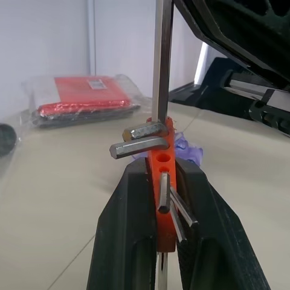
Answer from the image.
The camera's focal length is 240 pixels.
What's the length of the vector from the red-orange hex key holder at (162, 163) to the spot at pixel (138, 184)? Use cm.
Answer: 1.1 centimetres
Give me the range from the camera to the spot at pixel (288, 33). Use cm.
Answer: 6.6 centimetres
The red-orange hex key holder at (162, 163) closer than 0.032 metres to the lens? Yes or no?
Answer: no
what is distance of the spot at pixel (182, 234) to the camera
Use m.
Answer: 0.064 metres
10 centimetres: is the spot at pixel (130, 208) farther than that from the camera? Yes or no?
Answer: no
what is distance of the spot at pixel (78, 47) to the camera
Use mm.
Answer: 895 millimetres
